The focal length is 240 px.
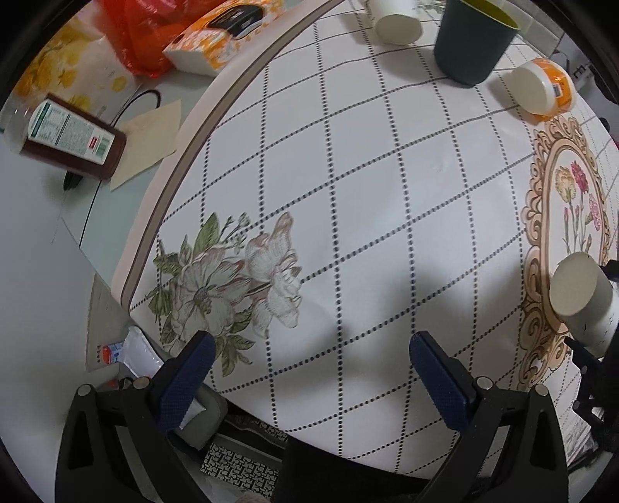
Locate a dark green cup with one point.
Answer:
[469, 39]

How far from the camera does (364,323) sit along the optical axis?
0.17 metres

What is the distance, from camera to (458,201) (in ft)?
0.53

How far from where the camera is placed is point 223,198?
0.618 ft

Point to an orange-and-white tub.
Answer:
(542, 85)

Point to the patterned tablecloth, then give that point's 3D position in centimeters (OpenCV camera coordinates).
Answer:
(348,193), at (2.8, -5.2, 17.3)

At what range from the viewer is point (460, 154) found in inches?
6.29

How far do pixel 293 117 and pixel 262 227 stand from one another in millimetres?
103

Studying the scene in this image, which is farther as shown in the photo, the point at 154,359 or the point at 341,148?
the point at 154,359

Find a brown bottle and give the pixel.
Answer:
(69, 135)

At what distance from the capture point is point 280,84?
0.18m

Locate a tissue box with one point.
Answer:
(220, 35)

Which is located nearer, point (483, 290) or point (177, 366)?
point (177, 366)

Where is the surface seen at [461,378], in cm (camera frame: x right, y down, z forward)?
(5.4, 4.2, 6.5)

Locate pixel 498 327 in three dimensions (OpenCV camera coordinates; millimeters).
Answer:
(160, 56, 152)

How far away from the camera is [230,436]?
52.9 cm

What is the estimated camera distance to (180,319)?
19.1 cm

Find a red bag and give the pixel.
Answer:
(135, 30)

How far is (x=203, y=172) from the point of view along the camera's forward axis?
0.19 meters

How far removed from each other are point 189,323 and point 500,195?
0.30 meters

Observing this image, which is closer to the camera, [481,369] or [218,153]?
[481,369]

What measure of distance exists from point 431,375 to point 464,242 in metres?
0.12

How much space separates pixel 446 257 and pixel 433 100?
14.8 cm
